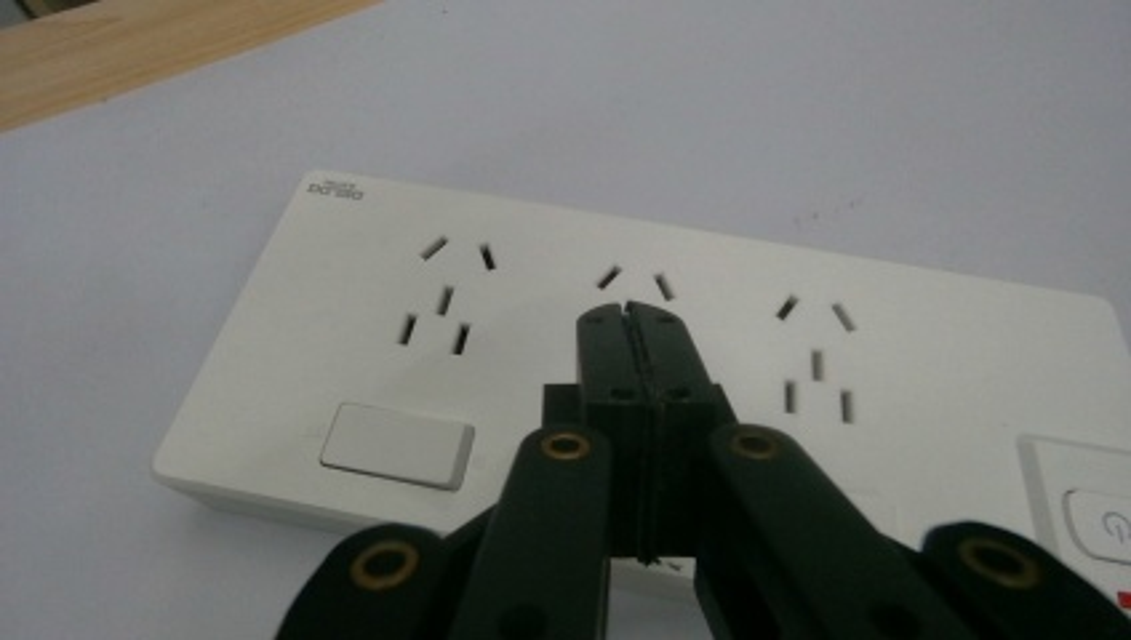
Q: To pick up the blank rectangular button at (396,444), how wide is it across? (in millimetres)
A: ~13 mm
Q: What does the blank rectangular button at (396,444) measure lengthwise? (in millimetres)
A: ~29 mm
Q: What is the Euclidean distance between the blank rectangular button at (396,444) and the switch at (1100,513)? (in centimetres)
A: ~14.7 cm
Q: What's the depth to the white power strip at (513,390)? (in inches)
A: ~5.0 in
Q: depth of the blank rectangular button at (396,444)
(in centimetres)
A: ~12.0 cm
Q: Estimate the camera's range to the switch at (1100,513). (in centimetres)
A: ~11.9 cm
